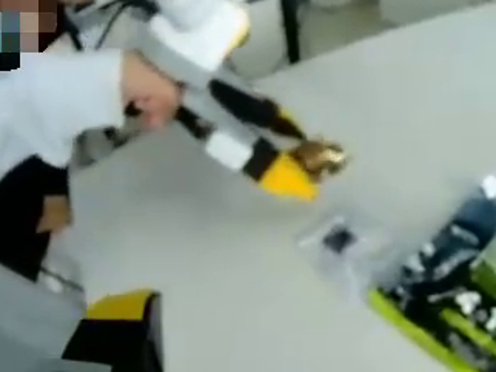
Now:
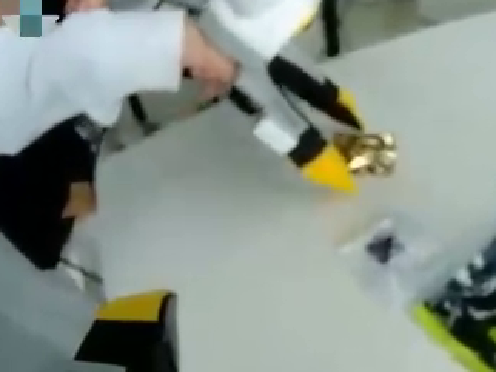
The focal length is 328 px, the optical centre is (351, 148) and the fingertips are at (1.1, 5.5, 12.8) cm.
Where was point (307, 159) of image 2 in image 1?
[261, 172]
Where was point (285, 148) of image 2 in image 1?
[239, 163]
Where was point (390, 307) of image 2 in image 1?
[347, 297]
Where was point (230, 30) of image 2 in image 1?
[173, 50]
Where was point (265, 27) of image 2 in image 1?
[206, 45]
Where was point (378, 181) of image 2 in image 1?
[332, 180]
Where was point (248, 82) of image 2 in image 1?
[194, 100]
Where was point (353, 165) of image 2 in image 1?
[308, 168]
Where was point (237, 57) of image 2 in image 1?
[181, 77]
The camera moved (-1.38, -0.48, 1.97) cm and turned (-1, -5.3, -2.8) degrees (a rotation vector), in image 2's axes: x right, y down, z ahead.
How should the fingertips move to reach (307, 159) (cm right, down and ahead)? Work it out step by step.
In image 1: (261, 172)
Lens distortion: too large to triangulate
Depth ≈ 25.2 cm
Right of the camera = (x − centre x) × depth ÷ focal length = (307 − 351) × 25.2 ÷ 328 = -3.4 cm
Down from the camera = (y − centre y) × depth ÷ focal length = (159 − 148) × 25.2 ÷ 328 = 0.8 cm
From the fingertips = (right, down, depth) − fingertips = (-3.4, 0.8, 25.2) − (1.1, 5.5, 12.8) = (-4.5, -4.7, 12.4) cm
If I closed now, would that point be between the fingertips? no
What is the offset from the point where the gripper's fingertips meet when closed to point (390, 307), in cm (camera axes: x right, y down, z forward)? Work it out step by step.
In image 1: (347, 297)
Lens distortion: too large to triangulate
Depth ≈ 19.3 cm
Right of the camera ≈ 2.5 cm
Down from the camera ≈ 10.2 cm
From the fingertips = (right, down, depth) − fingertips = (2.5, 10.2, 19.3) − (1.1, 5.5, 12.8) = (1.4, 4.7, 6.5) cm
If I closed now, would that point be between the fingertips? no
